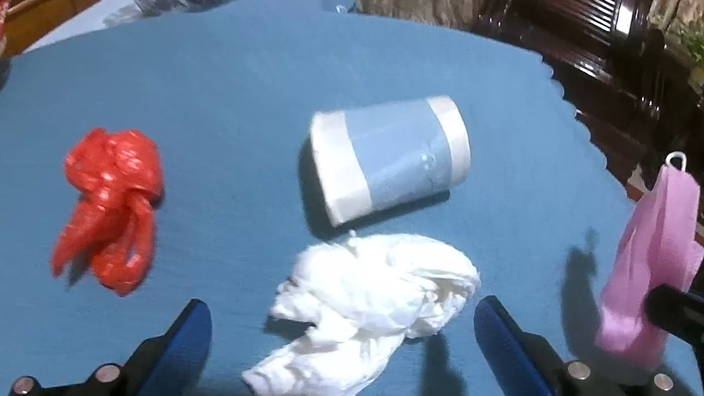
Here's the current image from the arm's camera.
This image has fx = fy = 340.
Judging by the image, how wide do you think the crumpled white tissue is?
5.0cm.
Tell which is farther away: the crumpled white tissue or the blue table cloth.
The blue table cloth.
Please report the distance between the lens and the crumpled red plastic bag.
13.5cm.
